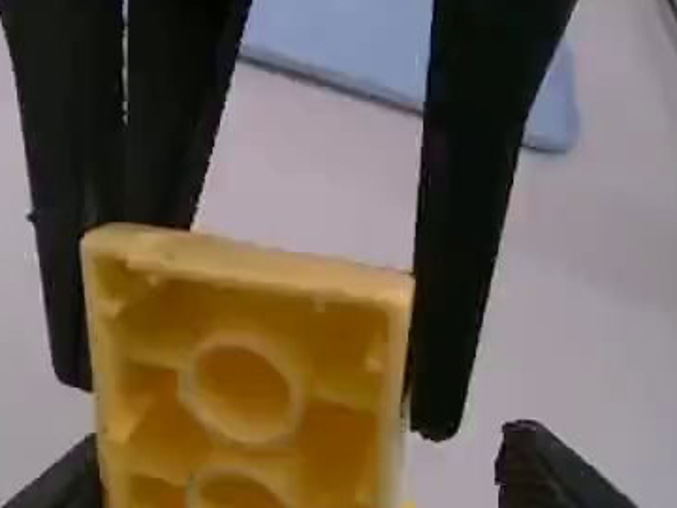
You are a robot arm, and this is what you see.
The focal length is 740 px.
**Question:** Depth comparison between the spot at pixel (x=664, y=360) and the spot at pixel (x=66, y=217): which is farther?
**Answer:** The spot at pixel (x=664, y=360).

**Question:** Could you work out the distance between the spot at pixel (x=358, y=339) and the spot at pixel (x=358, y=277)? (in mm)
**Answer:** 6 millimeters.

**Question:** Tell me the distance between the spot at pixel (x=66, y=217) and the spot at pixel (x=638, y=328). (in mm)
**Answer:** 404 millimeters.

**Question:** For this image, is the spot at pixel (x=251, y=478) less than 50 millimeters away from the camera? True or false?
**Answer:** False.

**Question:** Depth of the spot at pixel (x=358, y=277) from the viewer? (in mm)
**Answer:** 67 millimeters.

